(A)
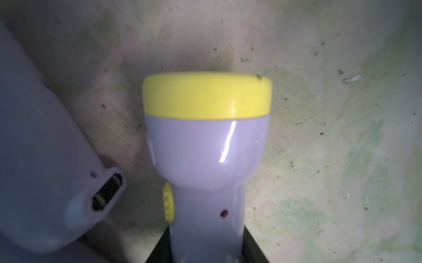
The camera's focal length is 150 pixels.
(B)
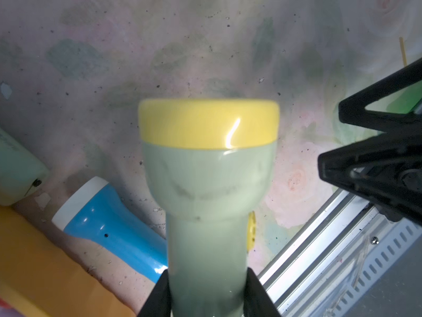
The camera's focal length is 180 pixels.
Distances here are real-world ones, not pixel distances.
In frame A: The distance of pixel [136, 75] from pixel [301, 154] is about 105 millimetres.
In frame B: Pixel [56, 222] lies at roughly 128 millimetres from the camera.
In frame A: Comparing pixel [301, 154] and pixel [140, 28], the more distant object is pixel [301, 154].
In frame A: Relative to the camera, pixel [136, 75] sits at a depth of 71 millimetres.
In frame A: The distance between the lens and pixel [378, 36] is 82 millimetres.
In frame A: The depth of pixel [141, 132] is 78 millimetres.
